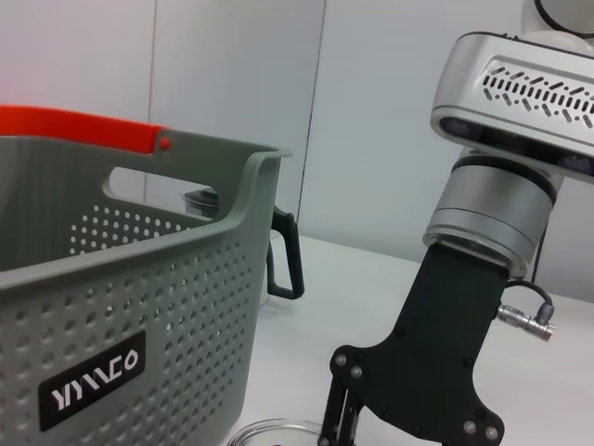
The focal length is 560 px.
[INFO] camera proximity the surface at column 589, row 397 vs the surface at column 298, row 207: surface at column 589, row 397
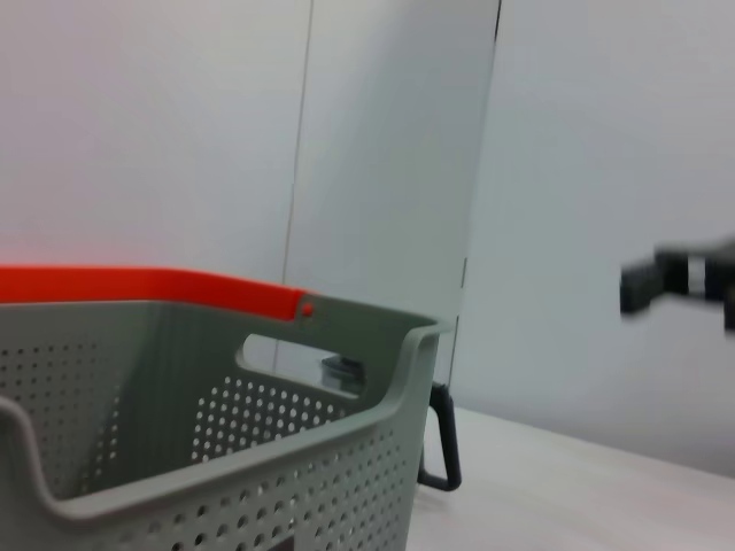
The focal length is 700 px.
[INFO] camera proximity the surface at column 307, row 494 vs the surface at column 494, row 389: surface at column 307, row 494
